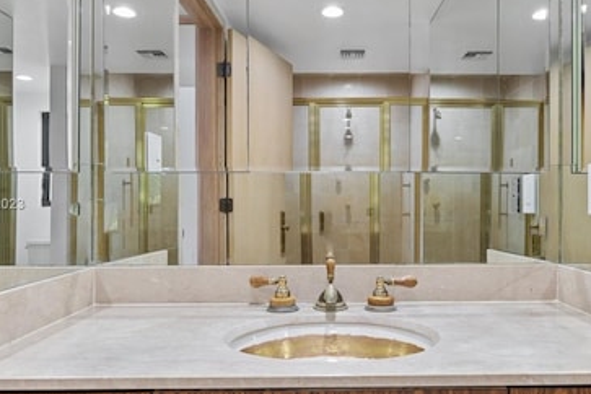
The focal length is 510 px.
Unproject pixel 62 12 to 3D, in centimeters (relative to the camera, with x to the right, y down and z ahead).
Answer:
(-65, -52, 150)

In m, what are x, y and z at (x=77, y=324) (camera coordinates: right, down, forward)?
(-0.58, 0.34, 1.41)

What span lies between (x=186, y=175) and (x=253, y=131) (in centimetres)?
26

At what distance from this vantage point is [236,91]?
5.50 feet

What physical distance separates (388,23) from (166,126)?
0.78 m

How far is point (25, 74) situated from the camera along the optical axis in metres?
1.23

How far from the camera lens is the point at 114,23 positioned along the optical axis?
1.68 m

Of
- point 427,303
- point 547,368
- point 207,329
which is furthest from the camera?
point 427,303

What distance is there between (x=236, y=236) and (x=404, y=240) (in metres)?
0.54

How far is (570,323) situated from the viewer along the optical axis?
131 cm

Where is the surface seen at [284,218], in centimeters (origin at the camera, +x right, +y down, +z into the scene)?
(-3, 7, 164)

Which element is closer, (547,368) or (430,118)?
(547,368)

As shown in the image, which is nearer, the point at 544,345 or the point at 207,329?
the point at 544,345

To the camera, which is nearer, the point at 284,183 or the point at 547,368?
the point at 547,368

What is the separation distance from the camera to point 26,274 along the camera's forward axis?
4.33 feet

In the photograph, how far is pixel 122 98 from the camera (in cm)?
170

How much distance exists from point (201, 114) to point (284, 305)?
67cm

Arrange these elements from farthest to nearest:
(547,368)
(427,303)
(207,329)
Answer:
(427,303), (207,329), (547,368)

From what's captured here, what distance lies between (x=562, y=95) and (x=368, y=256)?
2.69ft

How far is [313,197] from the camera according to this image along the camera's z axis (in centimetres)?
163

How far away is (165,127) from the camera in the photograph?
1692 millimetres

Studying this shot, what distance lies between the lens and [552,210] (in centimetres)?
162

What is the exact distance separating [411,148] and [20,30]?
1093 mm
